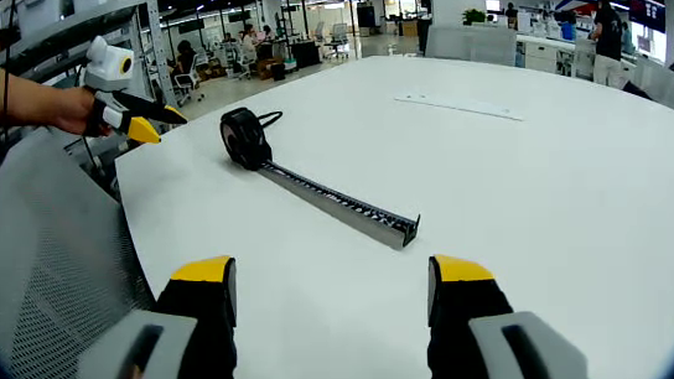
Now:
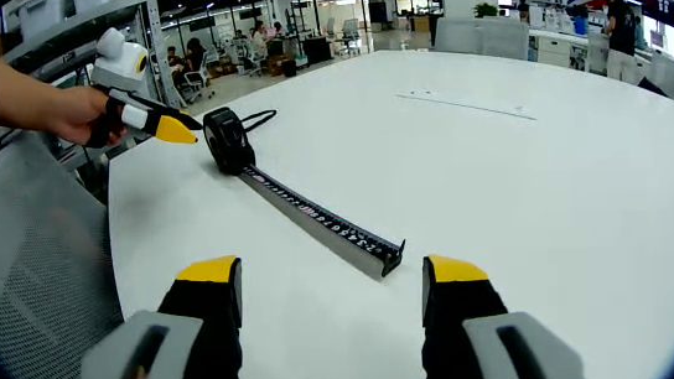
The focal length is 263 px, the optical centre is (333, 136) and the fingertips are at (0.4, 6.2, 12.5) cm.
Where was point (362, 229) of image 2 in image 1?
[382, 210]
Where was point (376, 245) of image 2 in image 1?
[395, 222]
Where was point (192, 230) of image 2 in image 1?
[215, 223]
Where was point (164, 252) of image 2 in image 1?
[191, 242]
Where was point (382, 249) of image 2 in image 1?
[400, 224]
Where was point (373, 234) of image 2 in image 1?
[392, 213]
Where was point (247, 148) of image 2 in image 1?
[264, 145]
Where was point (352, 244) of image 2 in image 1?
[375, 222]
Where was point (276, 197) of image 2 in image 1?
[299, 188]
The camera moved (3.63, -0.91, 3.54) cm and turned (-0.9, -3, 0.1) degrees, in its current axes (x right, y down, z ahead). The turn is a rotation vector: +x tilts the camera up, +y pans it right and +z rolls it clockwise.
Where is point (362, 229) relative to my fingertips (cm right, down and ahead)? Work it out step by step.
Match in image 1: (382, 210)
Lens distortion: small
With the camera's turn undone = (382, 210) rotated by (0.9, 3, -0.1) degrees = (396, 206)
Parallax in x = 396 − 362 = 34 px
Pixels from centre = 396 − 333 = 63 px
Depth = (focal length × move right − pixels from centre × move ahead) / parallax = (263 × 3.63 − 63 × 3.54) / 34 = (954.69 − 223.02) / 34 = 731.67 / 34 = 21.5 cm
Right of the camera ≈ 2.5 cm
Down from the camera ≈ 8.0 cm
From the fingertips = (right, down, depth) − fingertips = (2.5, 8.0, 21.5) − (0.4, 6.2, 12.5) = (2.1, 1.8, 9.0) cm
Between the fingers? no
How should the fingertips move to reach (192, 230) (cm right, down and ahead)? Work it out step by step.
Match in image 1: (215, 223)
Lens distortion: too large to triangulate
Depth ≈ 24.3 cm
Right of the camera ≈ -15.3 cm
Down from the camera ≈ 10.2 cm
From the fingertips = (right, down, depth) − fingertips = (-15.3, 10.2, 24.3) − (0.4, 6.2, 12.5) = (-15.7, 4.0, 11.8) cm
Between the fingers? no
